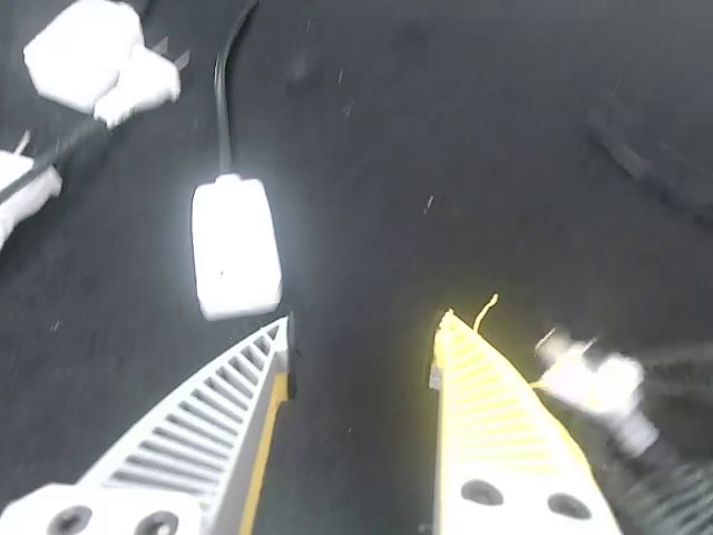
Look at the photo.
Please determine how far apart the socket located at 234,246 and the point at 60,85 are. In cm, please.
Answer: About 11.5 cm apart.
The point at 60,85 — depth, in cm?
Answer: The camera is 22.3 cm from the point at 60,85.
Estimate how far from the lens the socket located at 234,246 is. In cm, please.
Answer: Roughly 18.8 cm.
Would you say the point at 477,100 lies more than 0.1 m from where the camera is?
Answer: Yes.
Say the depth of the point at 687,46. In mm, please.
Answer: Close to 317 mm.
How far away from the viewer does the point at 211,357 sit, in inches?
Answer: About 7.5 in.
